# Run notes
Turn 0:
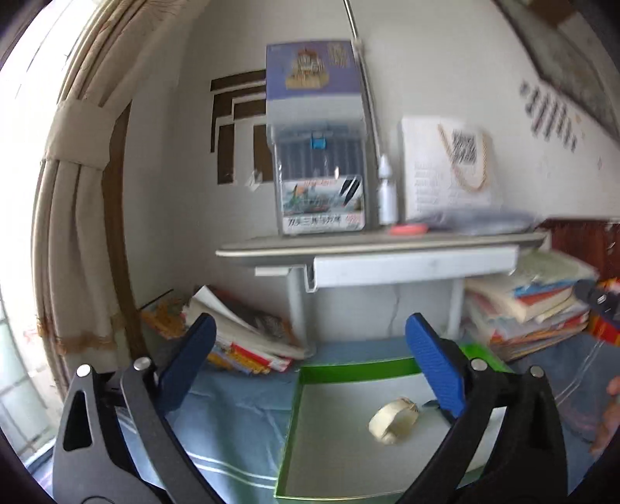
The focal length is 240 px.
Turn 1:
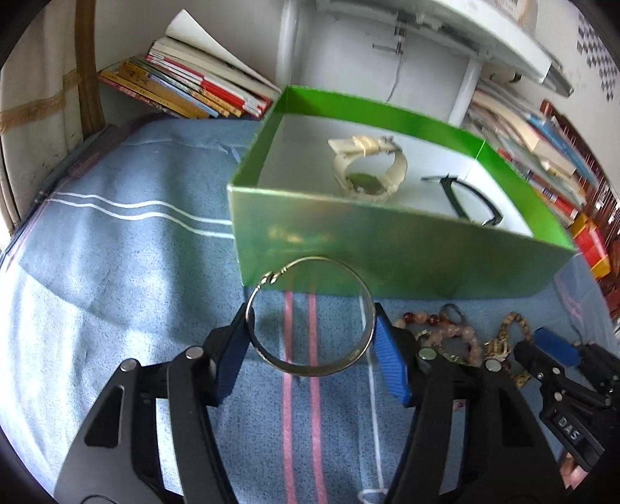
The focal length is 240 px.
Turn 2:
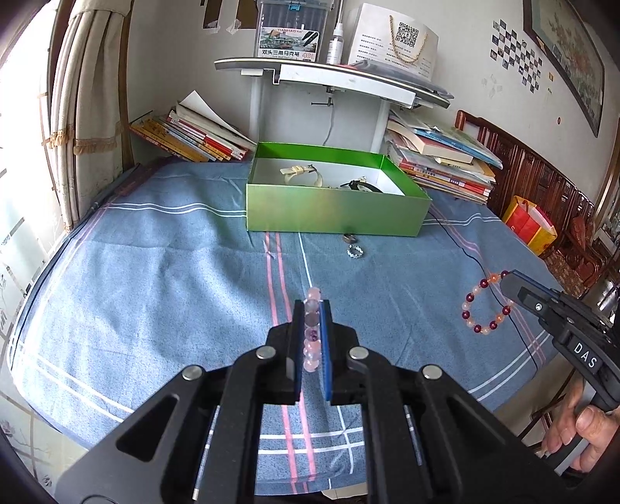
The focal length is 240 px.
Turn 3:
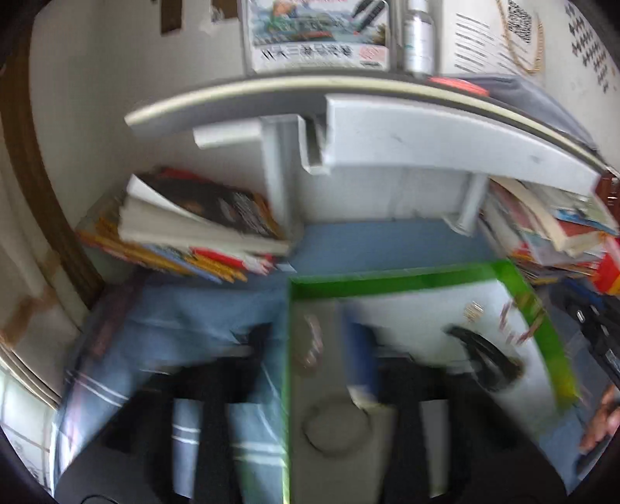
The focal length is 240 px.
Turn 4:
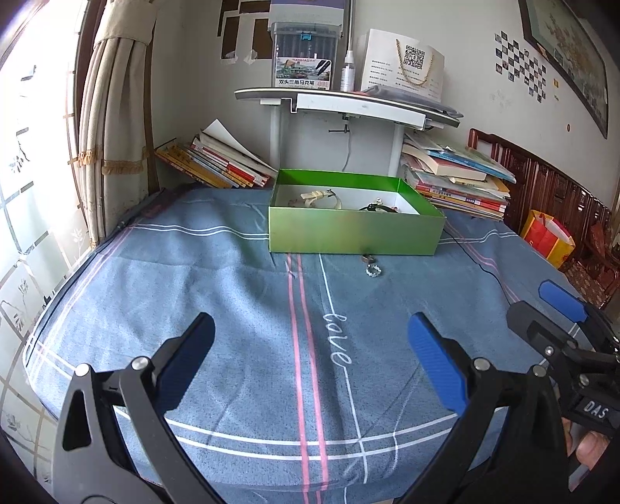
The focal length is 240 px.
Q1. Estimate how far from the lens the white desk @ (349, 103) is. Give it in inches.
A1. 14.1 inches.

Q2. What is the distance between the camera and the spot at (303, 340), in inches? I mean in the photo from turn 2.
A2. 3.6 inches.

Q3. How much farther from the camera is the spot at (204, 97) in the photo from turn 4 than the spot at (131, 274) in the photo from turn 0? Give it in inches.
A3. 7.6 inches.

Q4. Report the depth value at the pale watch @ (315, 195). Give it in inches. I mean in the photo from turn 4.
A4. 15.8 inches.

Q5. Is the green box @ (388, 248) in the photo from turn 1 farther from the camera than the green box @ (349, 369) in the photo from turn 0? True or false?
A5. False.

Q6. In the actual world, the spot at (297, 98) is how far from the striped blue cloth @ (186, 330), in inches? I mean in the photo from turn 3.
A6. 10.8 inches.

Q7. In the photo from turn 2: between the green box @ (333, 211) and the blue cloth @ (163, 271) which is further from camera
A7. The green box.

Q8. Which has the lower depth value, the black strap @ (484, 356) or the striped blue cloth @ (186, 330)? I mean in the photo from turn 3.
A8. The black strap.

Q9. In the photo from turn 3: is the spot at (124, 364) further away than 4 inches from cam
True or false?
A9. True.

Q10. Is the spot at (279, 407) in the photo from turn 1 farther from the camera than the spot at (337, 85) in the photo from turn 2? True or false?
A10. False.

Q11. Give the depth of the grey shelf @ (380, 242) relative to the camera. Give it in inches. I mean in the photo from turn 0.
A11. 9.5 inches.

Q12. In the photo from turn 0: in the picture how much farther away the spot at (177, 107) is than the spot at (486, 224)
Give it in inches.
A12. 8.9 inches.

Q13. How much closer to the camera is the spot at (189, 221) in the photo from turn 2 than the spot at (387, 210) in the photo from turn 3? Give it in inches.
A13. 4.8 inches.

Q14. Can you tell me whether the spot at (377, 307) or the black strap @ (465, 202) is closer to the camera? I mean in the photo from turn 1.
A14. The spot at (377, 307).

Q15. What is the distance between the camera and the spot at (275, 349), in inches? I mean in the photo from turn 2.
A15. 3.3 inches.

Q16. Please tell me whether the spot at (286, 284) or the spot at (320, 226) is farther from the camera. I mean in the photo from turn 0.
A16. The spot at (286, 284).

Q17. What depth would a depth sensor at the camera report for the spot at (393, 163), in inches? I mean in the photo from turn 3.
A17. 3.5 inches.

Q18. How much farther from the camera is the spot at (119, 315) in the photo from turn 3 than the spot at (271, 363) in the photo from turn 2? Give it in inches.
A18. 7.2 inches.

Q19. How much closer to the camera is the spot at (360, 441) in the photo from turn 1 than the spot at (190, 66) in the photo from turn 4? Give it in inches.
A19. 15.5 inches.

